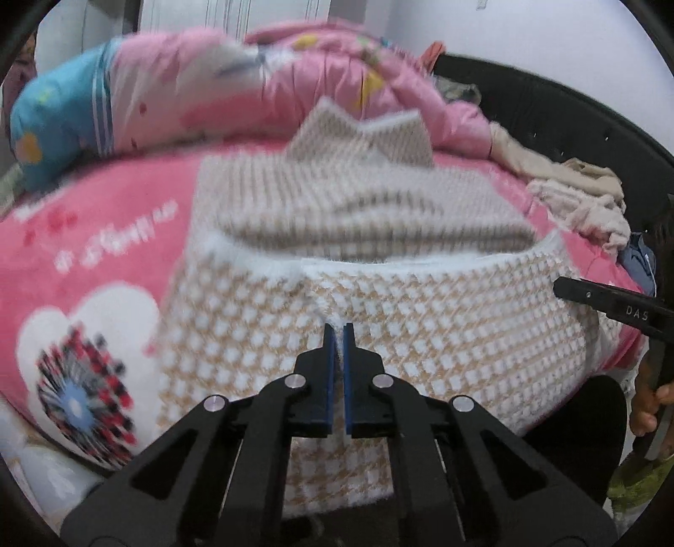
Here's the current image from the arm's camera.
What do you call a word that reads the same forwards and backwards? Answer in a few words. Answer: A palindrome
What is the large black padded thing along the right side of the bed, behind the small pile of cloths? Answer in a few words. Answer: The bed's headboard
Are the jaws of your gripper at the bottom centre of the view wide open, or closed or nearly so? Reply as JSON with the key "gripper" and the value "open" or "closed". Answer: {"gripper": "closed"}
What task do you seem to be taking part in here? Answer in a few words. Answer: Folding a garment on a bed
What depth does the camera see the surface at (388, 49) at? Answer: Around 46.3 cm.
